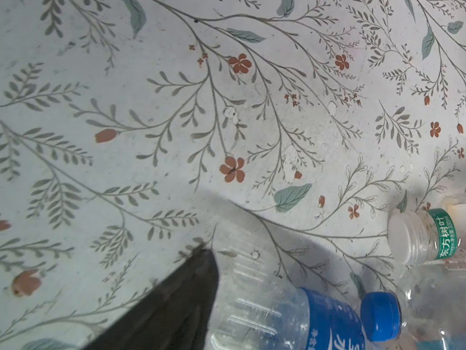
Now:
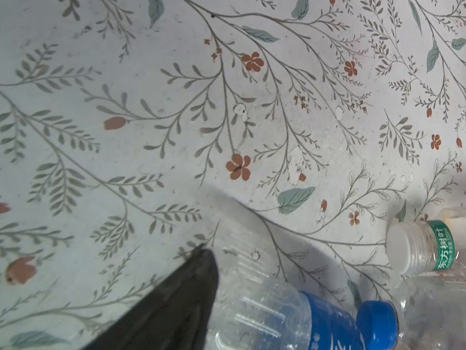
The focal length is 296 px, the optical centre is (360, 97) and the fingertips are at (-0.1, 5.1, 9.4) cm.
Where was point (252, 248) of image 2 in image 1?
[251, 248]
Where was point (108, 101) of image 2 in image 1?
[98, 114]
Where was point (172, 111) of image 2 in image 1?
[162, 119]
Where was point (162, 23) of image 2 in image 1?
[145, 32]
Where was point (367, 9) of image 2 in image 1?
[356, 0]
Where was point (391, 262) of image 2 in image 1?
[393, 253]
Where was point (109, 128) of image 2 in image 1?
[101, 140]
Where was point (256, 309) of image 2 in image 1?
[252, 309]
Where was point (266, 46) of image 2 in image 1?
[253, 46]
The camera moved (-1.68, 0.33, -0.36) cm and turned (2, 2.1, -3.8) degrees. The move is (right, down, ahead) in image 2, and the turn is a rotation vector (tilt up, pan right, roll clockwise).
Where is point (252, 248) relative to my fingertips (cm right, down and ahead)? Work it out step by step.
In image 1: (251, 248)
Lens distortion: small
With the camera's turn undone = (251, 248) rotated by (-2, -2.1, 3.8) degrees = (226, 255)
Disparity in x = 226 - 252 = -26 px
Pixels from centre = 226 - 360 = -134 px
Depth = (focal length * move right - pixels from centre * move ahead) / disparity = (296 * (-1.68) - (-134) * (-0.36)) / (-26) = (-497.28 - 48.24) / (-26) = -545.52 / (-26) = 21.0 cm
Right of the camera: about -7.6 cm
Down from the camera: about 10.0 cm
Offset = (right, down, depth) - fingertips = (-7.6, 10.0, 21.0) - (-0.1, 5.1, 9.4) = (-7.5, 4.9, 11.6) cm
Is that point where the fingertips would close? no
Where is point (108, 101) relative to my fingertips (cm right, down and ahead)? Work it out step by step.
In image 1: (98, 114)
Lens distortion: small
With the camera's turn undone = (98, 114) rotated by (-2, -2.1, 3.8) degrees = (77, 107)
Disparity in x = 77 - 108 = -31 px
Pixels from centre = 77 - 360 = -283 px
Depth = (focal length * move right - pixels from centre * move ahead) / disparity = (296 * (-1.68) - (-283) * (-0.36)) / (-31) = (-497.28 - 101.88) / (-31) = -599.16 / (-31) = 19.3 cm
Right of the camera = (x - centre x) * depth / focal length = (108 - 360) * 19.3 / 296 = -16.4 cm
Down from the camera = (y - centre y) * depth / focal length = (101 - 97) * 19.3 / 296 = 0.3 cm
Offset = (right, down, depth) - fingertips = (-16.4, 0.3, 19.3) - (-0.1, 5.1, 9.4) = (-16.3, -4.8, 9.9) cm
Is that point where the fingertips would close? no
